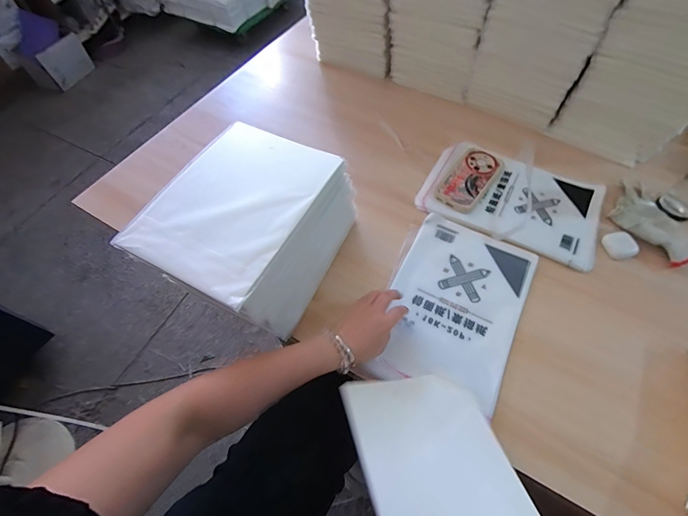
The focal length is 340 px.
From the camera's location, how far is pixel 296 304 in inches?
20.48

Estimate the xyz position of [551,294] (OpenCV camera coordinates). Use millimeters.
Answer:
(341, 60, 562)

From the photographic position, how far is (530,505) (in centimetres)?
39.2

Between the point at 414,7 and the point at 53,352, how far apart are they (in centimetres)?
167.4

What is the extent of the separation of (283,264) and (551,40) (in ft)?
2.077

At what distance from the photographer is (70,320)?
4.597 feet

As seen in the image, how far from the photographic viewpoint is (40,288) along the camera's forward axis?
1.467 m

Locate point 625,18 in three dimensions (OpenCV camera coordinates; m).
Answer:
(0.441, -0.375, 0.536)

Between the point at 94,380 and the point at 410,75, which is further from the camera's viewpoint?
the point at 94,380

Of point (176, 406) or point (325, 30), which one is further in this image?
point (325, 30)

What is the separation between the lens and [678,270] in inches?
22.72

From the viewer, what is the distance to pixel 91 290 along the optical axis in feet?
4.888

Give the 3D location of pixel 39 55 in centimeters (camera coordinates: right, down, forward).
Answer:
(-175.0, -116.1, 196.4)

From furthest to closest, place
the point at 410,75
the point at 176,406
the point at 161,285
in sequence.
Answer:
the point at 161,285 > the point at 410,75 > the point at 176,406

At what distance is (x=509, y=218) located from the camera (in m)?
0.645

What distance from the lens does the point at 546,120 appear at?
74.8cm

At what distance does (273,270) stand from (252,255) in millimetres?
32

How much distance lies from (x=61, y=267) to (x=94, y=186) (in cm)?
112.1

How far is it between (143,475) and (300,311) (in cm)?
28.9

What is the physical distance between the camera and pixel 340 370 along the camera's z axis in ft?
1.509

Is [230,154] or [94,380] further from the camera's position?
[94,380]

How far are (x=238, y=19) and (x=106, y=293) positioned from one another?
6.170 ft

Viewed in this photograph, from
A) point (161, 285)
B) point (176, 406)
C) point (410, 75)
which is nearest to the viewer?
point (176, 406)
